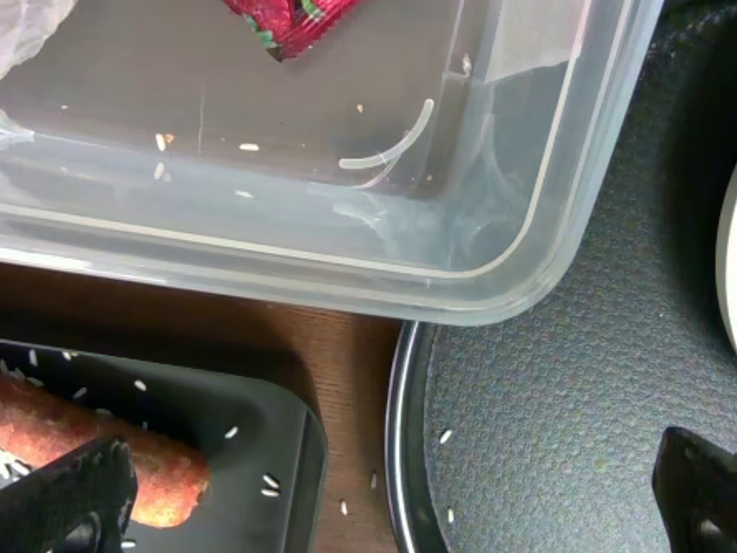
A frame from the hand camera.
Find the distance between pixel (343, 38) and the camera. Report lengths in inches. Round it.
About 7 in from the camera.

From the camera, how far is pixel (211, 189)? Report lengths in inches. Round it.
Its depth is about 8 in.

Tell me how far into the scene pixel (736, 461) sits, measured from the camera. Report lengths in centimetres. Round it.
It's about 7 cm away.

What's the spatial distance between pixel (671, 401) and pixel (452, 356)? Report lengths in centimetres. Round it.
~9 cm

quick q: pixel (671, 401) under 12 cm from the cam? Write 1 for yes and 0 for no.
0

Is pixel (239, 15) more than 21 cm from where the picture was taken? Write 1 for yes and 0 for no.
0

